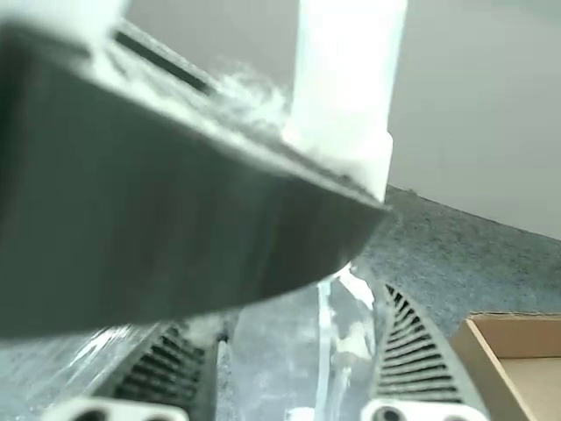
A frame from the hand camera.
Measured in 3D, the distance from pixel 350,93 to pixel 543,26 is 14.9 in.
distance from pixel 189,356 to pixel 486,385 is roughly 7.9 in
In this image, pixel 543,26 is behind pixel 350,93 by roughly 10.9 in.
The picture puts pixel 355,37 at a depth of 2.6 in.
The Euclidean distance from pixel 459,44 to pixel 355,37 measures 14.6 in.
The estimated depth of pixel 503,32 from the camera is 14.2 in.
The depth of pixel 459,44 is 14.9 in.
